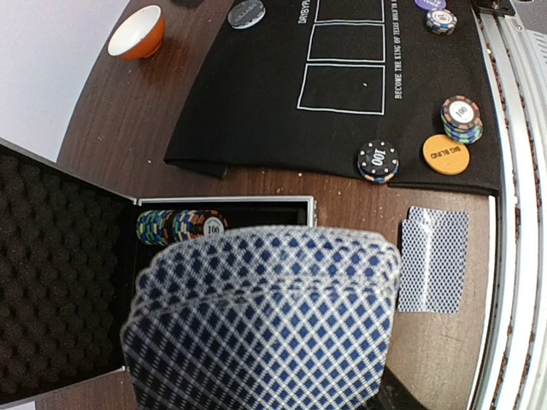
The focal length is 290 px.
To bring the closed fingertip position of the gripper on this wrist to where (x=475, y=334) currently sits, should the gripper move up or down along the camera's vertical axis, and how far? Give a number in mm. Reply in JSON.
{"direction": "down", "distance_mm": 63}

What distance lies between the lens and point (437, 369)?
216 mm

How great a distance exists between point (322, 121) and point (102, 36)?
2.002 ft

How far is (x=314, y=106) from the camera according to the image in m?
0.304

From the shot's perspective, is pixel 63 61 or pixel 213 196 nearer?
pixel 213 196

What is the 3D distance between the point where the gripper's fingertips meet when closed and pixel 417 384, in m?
0.210

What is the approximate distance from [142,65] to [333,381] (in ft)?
1.789

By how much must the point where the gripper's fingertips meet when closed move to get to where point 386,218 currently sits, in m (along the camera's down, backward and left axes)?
(-0.047, -0.169, -0.100)

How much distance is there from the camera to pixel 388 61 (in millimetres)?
293

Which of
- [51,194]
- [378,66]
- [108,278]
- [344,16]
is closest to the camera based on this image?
[51,194]

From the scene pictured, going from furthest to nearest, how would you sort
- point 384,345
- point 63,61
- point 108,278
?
point 63,61
point 108,278
point 384,345

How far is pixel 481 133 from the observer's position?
0.791 ft

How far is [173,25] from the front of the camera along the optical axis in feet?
1.429

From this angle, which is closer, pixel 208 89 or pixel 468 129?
pixel 468 129

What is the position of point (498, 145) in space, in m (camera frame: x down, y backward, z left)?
(-0.070, -0.235, -0.226)

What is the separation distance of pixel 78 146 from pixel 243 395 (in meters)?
0.552

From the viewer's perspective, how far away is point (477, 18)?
0.279m

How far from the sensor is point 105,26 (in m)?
0.505

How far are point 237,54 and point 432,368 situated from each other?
0.444m

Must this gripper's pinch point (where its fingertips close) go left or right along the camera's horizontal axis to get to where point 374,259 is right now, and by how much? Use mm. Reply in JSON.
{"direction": "right", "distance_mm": 19}

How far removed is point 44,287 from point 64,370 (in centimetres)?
8.6

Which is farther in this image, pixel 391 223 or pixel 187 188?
pixel 187 188

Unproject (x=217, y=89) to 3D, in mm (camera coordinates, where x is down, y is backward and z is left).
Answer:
(-161, -344, 83)

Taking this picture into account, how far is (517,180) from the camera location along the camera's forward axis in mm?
230

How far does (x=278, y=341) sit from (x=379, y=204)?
0.768 feet

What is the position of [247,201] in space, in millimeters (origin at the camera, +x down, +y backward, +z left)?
(-11, -272, 33)

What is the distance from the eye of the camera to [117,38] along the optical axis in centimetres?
40.1
